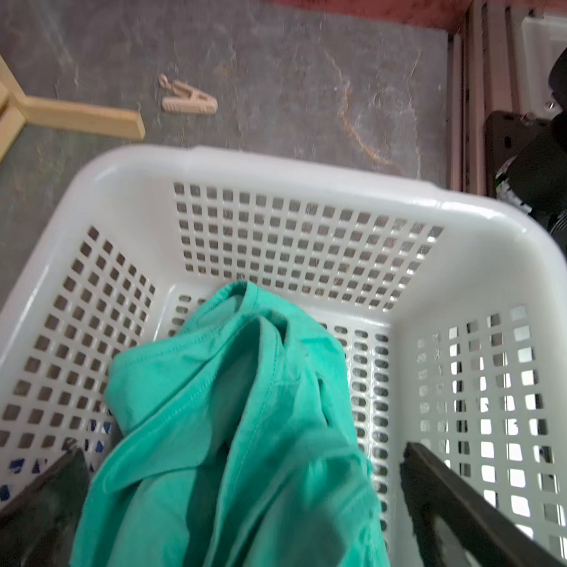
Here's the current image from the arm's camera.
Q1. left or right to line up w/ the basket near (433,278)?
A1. It's right for the basket near (433,278).

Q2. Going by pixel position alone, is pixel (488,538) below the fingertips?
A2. Yes.

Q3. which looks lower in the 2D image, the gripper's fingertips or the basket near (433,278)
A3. The gripper's fingertips are lower in the 2D image.

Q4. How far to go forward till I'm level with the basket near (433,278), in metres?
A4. Still 0.124 metres.

